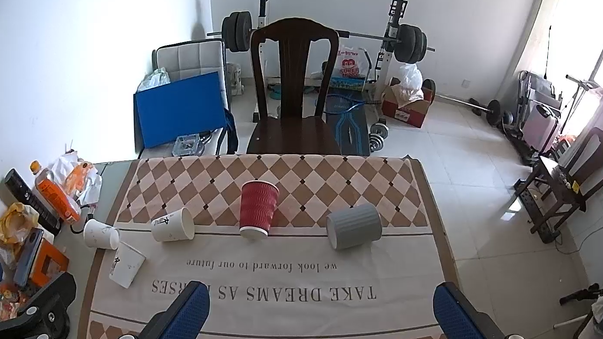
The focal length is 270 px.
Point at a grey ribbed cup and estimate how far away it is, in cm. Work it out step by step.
Pixel: (356, 226)
Opposite edges: (349, 208), (358, 245)
Apparent size = √((358 - 349)² + (245 - 208)²) = 38 px
Real size ≈ 7.9 cm
Distance = focal length × real size / apparent size = 270 × 7.9 / 38 = 56.1 cm
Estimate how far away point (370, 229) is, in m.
0.545
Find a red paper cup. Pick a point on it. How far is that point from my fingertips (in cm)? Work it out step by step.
Where the fingertips would meet: pixel (323, 280), depth ≈ 12.9 cm
Red paper cup: pixel (259, 195), depth ≈ 56.5 cm
Ahead = object depth - fingertip depth = 56.5 - 12.9 = 43.6 cm
Right of the fingertips ≈ -13.4 cm
Down from the fingertips ≈ -6.2 cm
Total distance = √(ahead² + right² + down²) = √(43.6² + (-13.4)² + (-6.2)²) = 46.0 cm
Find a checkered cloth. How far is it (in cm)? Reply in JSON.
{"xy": [314, 185], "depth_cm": 69.0}
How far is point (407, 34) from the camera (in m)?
1.599
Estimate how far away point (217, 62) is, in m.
1.148
